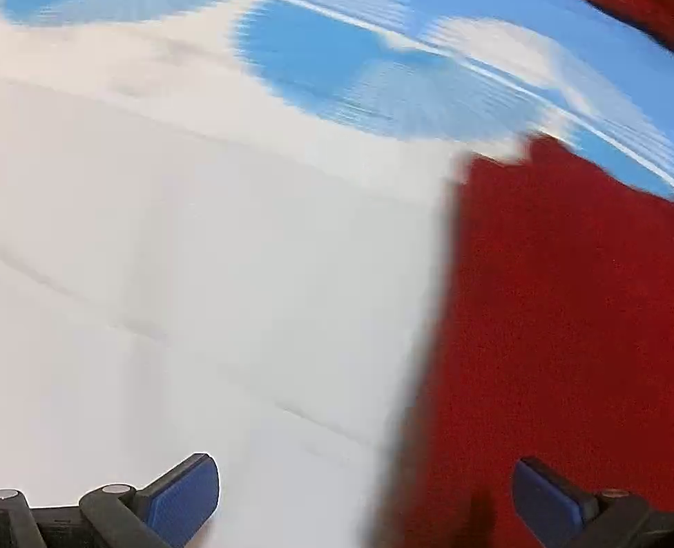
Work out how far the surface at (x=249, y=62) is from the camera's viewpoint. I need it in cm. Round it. 37 cm
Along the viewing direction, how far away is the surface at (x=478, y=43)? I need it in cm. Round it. 46 cm
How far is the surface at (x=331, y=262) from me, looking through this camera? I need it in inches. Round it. 11 in
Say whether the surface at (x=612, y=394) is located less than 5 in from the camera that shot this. no
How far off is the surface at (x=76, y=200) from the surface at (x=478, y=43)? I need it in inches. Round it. 15 in
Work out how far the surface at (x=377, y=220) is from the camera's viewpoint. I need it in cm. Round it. 29 cm
